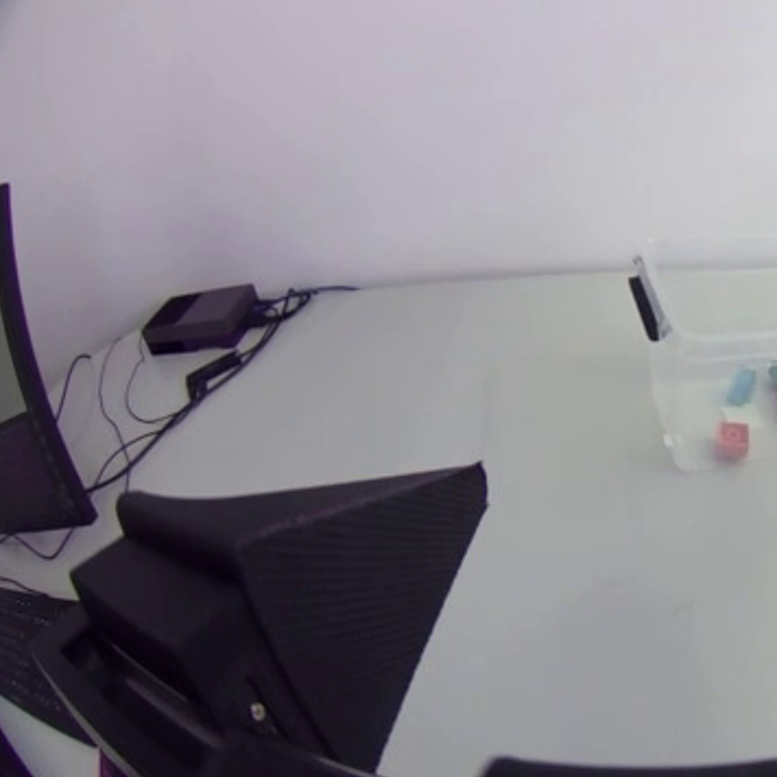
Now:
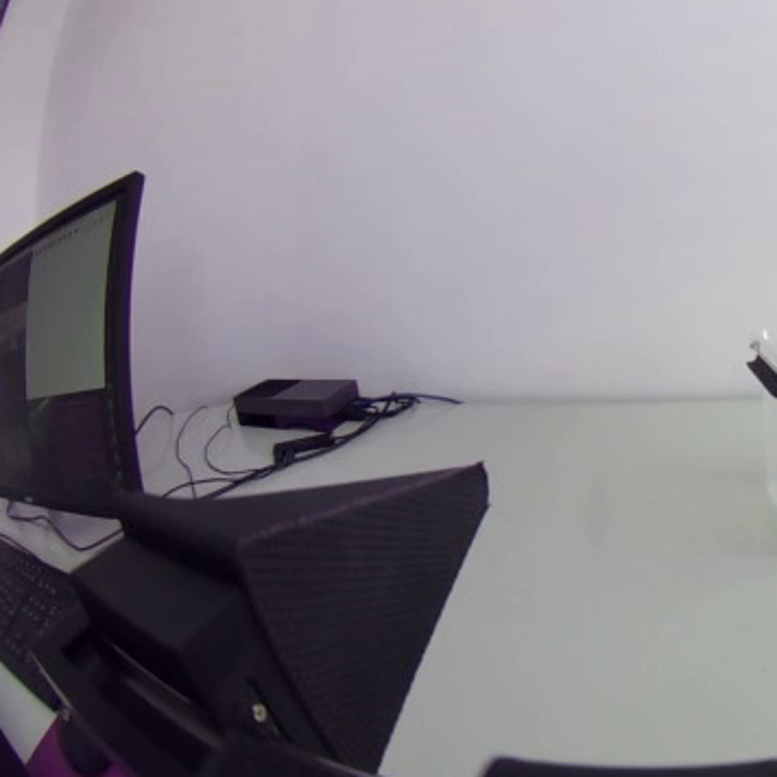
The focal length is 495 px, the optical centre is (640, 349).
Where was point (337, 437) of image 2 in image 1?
[242, 353]
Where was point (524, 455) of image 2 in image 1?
[418, 353]
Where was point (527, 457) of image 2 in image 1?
[420, 356]
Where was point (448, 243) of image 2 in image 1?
[327, 131]
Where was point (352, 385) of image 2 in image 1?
[250, 290]
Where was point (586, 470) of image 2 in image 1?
[477, 369]
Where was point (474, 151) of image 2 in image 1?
[348, 31]
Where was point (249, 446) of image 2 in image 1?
[165, 380]
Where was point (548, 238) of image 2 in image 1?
[430, 117]
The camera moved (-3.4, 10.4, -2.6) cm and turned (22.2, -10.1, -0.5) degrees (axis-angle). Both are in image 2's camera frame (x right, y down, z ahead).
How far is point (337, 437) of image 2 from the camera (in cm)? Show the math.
Match in image 1: (242, 353)
Lens distortion: too large to triangulate
Depth ≈ 66.6 cm
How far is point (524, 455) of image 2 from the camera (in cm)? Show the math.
Match in image 1: (418, 353)
Lens distortion: too large to triangulate
Depth ≈ 64.0 cm
